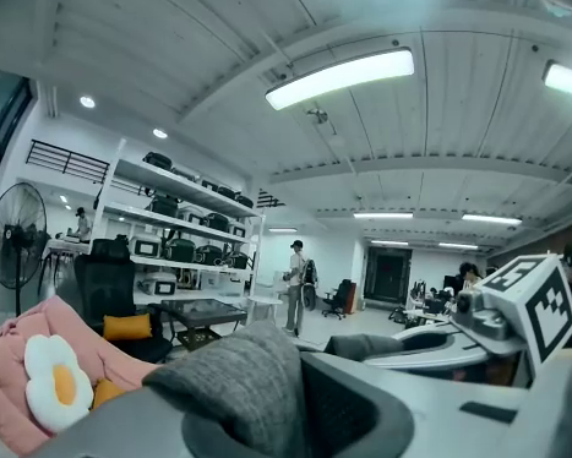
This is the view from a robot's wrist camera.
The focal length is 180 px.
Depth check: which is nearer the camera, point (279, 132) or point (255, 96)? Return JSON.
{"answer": "point (255, 96)"}
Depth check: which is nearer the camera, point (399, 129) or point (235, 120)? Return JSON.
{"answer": "point (399, 129)"}
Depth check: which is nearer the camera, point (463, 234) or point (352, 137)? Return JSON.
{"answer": "point (352, 137)"}
